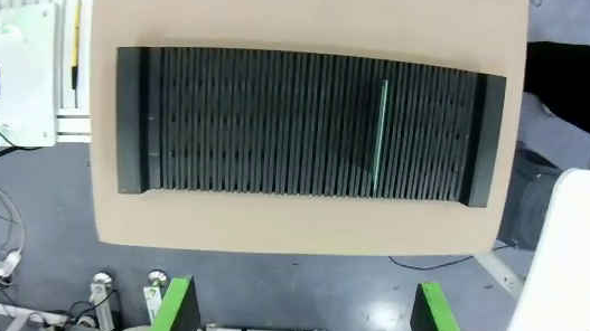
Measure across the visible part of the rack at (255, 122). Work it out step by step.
Actual size ~ 17.6 cm
Edge pixels: (306, 195), (312, 53)
Size in the image = sqrt((312 - 306)**2 + (195 - 53)**2) = 142 px
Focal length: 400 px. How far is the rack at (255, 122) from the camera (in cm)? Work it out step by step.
Distance from the camera = focal length * actual size / size in the image = 400 * 17.6 / 142 = 49.6 cm
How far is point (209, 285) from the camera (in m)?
1.555
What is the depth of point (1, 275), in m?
1.404
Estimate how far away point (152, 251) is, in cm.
149.7
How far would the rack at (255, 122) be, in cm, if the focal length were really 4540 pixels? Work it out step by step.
Distance from the camera = focal length * actual size / size in the image = 4540 * 17.6 / 142 = 562.7 cm
